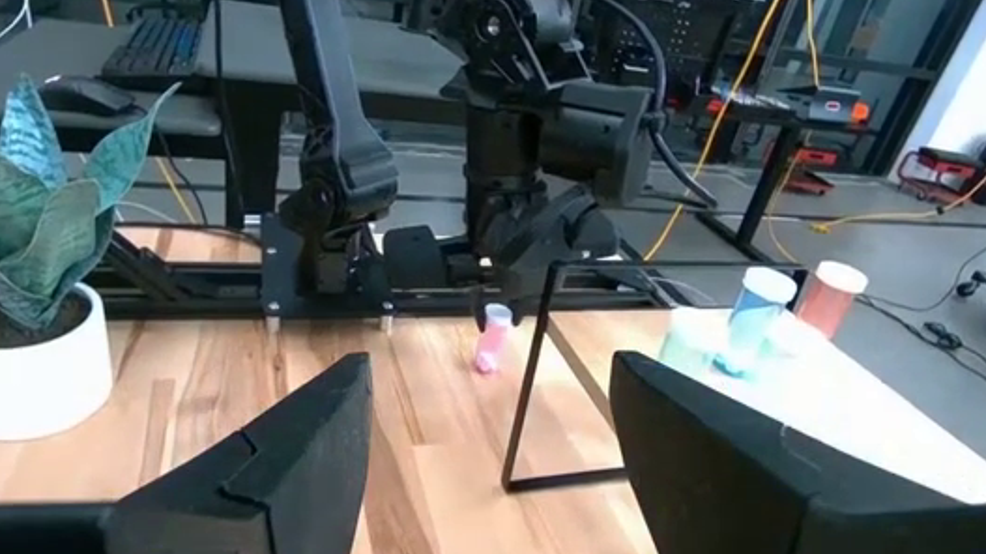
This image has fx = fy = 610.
Suppose the plant got nudged directly away from the white cap seen at [766, 281]. Would it move to the right or left in the image? Left
If the gripper must avoid moving toward the plant, should it shift left or right in the camera image? Right
